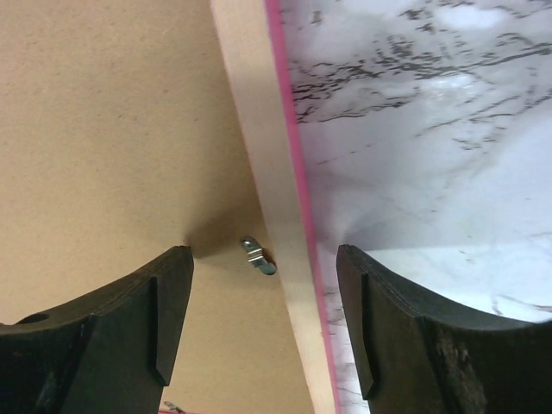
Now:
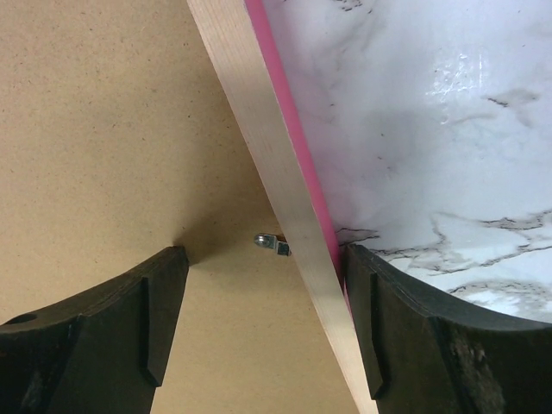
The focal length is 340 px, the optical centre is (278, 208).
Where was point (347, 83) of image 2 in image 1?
[451, 197]
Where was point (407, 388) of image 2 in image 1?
on the gripper
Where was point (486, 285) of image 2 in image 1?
hidden
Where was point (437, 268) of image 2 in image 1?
hidden
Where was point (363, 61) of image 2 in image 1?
[469, 185]
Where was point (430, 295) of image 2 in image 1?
on the gripper
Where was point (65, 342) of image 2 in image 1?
on the gripper
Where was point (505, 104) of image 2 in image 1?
out of view
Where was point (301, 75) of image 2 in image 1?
[414, 187]
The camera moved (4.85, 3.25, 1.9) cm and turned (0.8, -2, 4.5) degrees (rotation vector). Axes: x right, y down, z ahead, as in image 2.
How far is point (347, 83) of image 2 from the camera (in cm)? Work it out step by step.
Match in image 1: (451, 197)
Lens distortion: small
Corrected for the turn = (451, 197) rotated by (-0.8, 2, -4.5) degrees = (465, 187)
Parallax in x = 465 - 347 = 118 px
Pixels from centre = 465 - 278 = 187 px
Depth = (focal length · move right - pixels from centre · move ahead) / parallax = (340 · 4.85 - 187 · 1.9) / 118 = (1649 - 355.3) / 118 = 1293.7 / 118 = 11.0 cm
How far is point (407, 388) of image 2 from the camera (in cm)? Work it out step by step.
Match in image 1: it moves with the camera, so can't triangulate
Depth ≈ 8.1 cm
